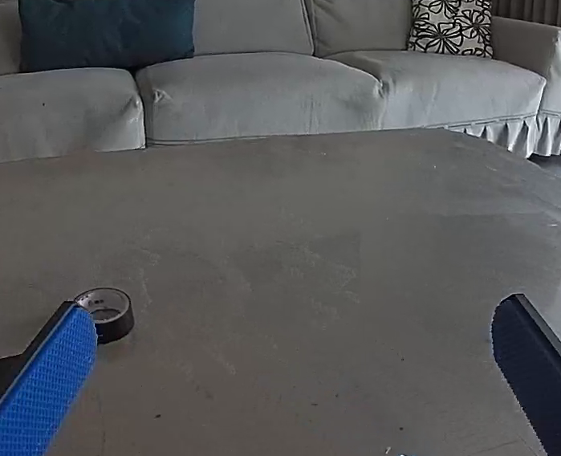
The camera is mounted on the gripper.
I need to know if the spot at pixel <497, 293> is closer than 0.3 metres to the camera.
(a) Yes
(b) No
b
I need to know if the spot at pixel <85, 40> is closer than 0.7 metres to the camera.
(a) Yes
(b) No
b
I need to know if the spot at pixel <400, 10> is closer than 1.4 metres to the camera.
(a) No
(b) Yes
a
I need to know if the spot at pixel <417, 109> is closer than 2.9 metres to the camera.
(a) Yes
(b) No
a
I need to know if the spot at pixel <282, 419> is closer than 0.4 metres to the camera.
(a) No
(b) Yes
b
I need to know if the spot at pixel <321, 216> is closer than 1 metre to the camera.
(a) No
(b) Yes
b
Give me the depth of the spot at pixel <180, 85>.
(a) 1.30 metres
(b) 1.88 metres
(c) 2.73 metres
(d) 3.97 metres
a
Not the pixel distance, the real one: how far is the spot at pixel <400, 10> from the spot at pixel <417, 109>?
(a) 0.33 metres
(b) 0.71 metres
b
